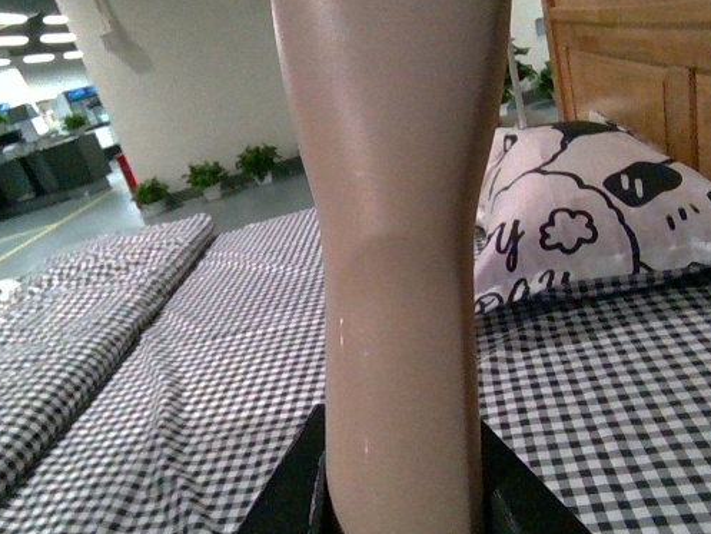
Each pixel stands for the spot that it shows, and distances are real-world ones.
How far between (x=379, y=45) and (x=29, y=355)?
1108mm

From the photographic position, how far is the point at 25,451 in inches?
31.03

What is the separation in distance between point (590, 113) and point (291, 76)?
1.168 m

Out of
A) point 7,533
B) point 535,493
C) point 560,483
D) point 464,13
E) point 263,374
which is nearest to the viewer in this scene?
point 535,493

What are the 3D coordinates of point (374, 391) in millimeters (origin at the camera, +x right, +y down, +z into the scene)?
(3, 18, 80)

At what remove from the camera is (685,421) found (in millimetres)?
548

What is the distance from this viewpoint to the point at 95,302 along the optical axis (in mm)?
1193

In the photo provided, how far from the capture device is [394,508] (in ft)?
0.241

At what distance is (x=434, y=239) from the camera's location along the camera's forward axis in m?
0.088

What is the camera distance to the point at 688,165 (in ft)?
2.667

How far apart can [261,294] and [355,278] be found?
3.570ft

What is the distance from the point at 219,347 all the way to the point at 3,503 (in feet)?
1.283

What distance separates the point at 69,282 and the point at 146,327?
333 millimetres

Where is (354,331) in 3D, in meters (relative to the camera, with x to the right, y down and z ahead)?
(0.000, 0.010, 0.085)

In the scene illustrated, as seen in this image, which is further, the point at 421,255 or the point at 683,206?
the point at 683,206

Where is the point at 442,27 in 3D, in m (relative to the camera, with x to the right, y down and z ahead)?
(0.014, -0.039, 0.095)

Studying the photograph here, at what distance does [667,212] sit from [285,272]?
2.490 feet

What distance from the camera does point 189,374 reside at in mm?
926

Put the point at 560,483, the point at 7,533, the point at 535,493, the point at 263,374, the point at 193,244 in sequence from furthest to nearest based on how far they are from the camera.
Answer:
the point at 193,244
the point at 263,374
the point at 7,533
the point at 560,483
the point at 535,493

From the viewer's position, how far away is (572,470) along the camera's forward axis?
537 millimetres

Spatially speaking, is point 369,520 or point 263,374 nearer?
point 369,520

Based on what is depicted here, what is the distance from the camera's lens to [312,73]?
3.94 inches

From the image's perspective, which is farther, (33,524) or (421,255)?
(33,524)
